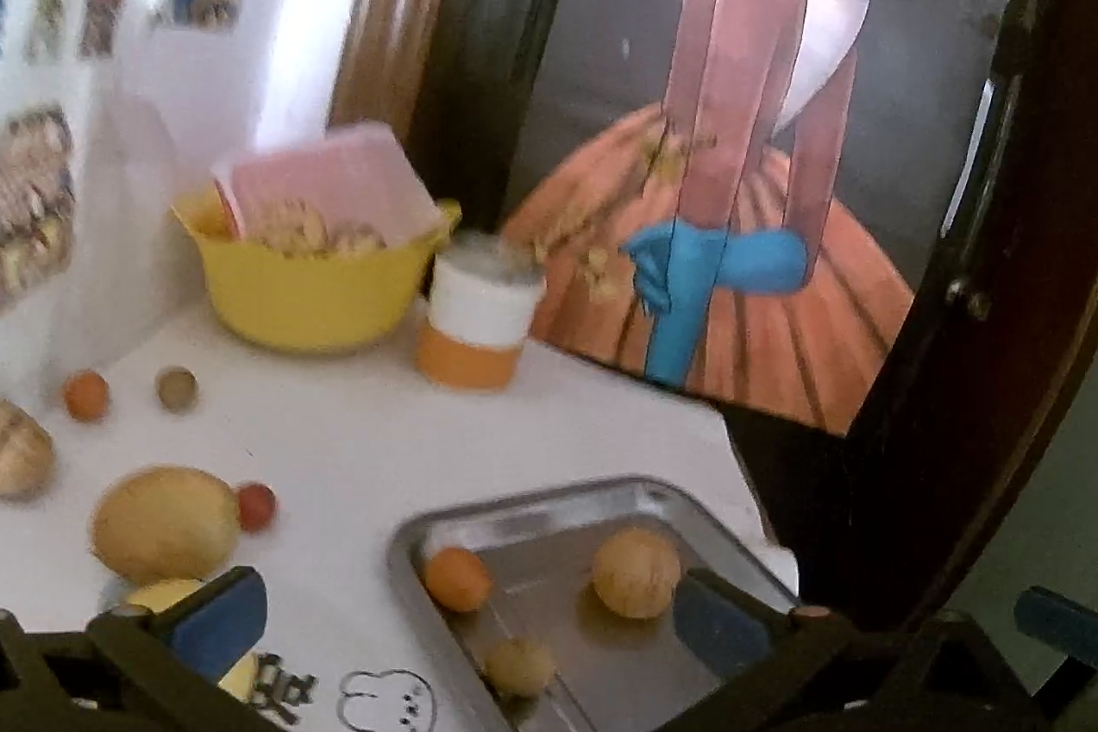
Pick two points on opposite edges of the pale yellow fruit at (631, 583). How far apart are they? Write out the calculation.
Actual span ≈ 4.5 cm
Endpoints: (620, 616), (650, 531)
Span in the image = √((650 − 620)² + (616 − 531)²) = 90 px
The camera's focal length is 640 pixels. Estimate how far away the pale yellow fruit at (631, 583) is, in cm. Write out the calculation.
Distance from the camera = focal length × actual span ÷ span in the image = 640 × 4.5 ÷ 90 = 32.0 cm
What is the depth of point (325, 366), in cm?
46.8
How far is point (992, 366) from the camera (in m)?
0.679
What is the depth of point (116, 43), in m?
0.286
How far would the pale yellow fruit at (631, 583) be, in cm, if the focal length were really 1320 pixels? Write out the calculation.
Distance from the camera = focal length × actual span ÷ span in the image = 1320 × 4.5 ÷ 90 = 66.0 cm
